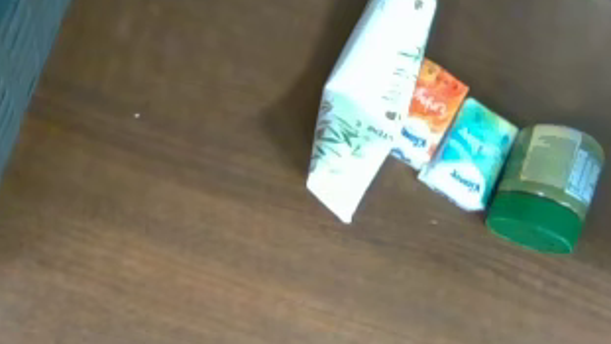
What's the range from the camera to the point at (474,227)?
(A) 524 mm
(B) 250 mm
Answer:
(A) 524 mm
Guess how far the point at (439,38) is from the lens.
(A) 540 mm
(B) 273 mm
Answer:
(A) 540 mm
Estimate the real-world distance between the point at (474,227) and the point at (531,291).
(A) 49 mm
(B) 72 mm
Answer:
(B) 72 mm
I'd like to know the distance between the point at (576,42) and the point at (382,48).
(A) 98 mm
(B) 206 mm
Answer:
(B) 206 mm
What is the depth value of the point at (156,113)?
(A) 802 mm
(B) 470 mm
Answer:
(B) 470 mm
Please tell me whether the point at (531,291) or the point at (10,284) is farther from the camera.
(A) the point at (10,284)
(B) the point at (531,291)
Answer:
(B) the point at (531,291)
